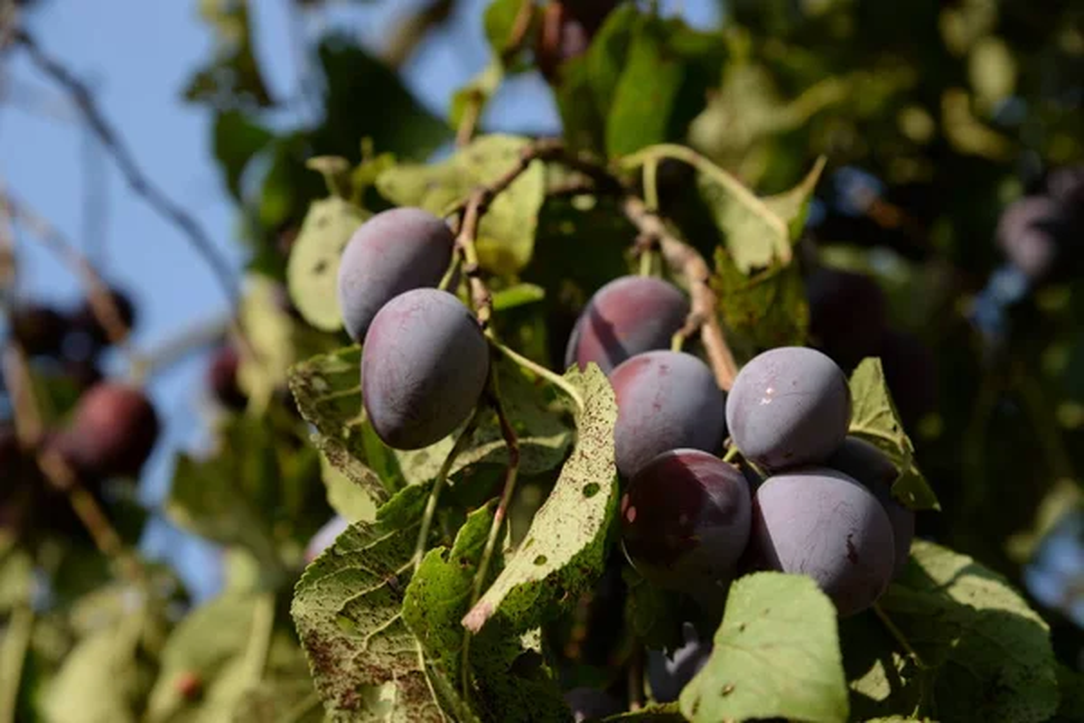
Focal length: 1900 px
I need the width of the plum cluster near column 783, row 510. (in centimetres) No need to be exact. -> Close to 7 cm.
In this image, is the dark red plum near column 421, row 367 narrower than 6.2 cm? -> yes
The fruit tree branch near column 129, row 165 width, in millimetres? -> Just about 6 mm.
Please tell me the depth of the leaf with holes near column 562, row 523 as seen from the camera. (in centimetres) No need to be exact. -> The depth is 46 cm.
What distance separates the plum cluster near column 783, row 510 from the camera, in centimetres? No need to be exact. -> Roughly 46 cm.
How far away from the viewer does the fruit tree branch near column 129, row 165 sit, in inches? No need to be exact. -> Roughly 31 in.
